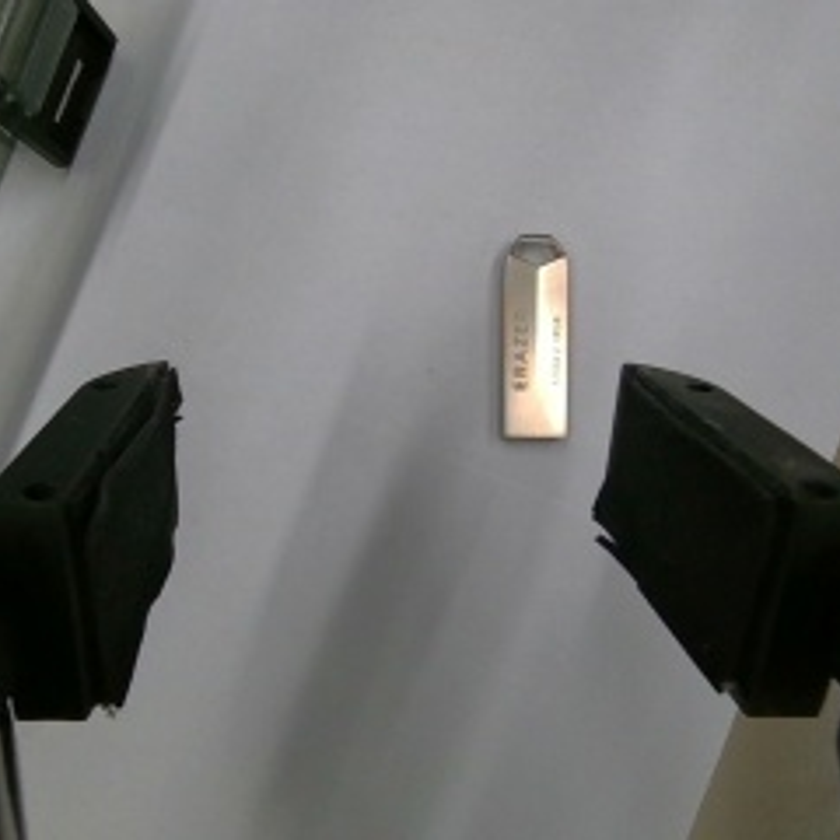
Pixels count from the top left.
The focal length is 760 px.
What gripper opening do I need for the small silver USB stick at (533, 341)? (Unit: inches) That'd be about 0.5 in.
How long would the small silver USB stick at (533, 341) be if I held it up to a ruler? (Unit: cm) close to 3.9 cm
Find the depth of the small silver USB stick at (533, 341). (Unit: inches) About 5.7 in.
